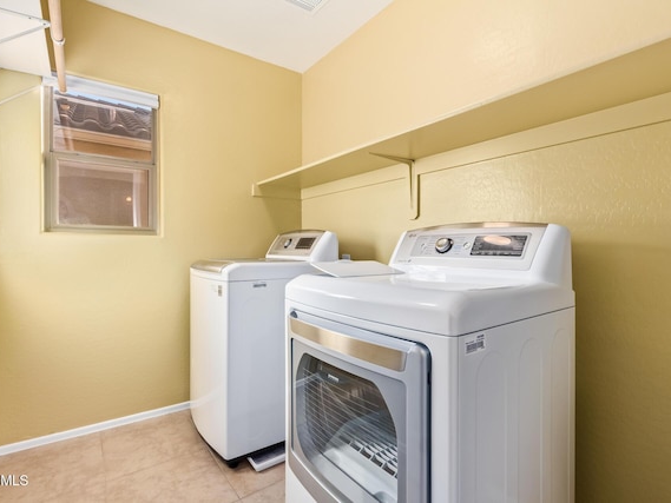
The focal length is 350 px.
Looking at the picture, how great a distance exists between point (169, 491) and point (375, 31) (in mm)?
2805

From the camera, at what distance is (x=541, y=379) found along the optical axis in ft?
3.32

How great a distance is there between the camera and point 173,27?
2291 mm

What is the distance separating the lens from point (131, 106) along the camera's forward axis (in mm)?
2255

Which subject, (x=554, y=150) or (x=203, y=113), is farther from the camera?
(x=203, y=113)

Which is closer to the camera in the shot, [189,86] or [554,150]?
[554,150]

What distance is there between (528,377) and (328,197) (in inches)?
75.3

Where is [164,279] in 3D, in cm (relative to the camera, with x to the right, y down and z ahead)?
(-115, 19, 228)

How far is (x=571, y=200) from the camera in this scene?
4.49 feet

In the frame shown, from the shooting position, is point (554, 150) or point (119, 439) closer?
point (554, 150)

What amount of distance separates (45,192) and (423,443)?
2332mm

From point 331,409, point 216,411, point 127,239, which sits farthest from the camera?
point 127,239

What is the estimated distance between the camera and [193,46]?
7.88 ft

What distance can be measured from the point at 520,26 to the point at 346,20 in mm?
1181

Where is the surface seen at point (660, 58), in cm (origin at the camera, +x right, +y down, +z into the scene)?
(84, -50, 94)

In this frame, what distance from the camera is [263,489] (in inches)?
63.6

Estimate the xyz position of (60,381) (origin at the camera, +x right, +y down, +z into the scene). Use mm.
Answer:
(-1603, 755, 1959)

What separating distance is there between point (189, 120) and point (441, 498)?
2.49 m

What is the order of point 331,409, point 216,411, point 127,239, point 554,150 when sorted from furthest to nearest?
point 127,239, point 216,411, point 554,150, point 331,409

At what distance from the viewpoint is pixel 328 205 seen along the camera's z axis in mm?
2631

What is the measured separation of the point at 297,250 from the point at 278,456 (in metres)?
1.17

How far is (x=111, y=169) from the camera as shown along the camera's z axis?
2.18 m

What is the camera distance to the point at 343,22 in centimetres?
230
